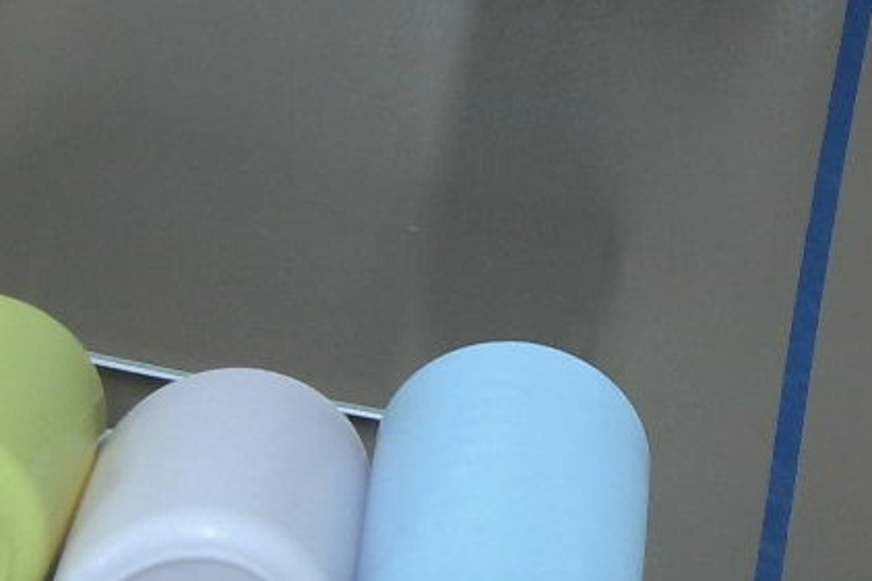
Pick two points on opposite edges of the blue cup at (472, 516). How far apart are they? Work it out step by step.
True size ~ 6.3 cm
Edges: (367, 509), (645, 530)
Size in the image = sqrt((645 - 367)**2 + (530 - 509)**2) = 279 px
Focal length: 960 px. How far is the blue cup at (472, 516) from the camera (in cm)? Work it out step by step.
Depth = focal length * true size / size in the image = 960 * 6.3 / 279 = 21.7 cm
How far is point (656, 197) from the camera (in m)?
0.360
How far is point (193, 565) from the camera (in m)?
0.184
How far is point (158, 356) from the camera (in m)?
0.342
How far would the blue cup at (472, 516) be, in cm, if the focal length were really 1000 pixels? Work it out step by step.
Depth = focal length * true size / size in the image = 1000 * 6.3 / 279 = 22.6 cm
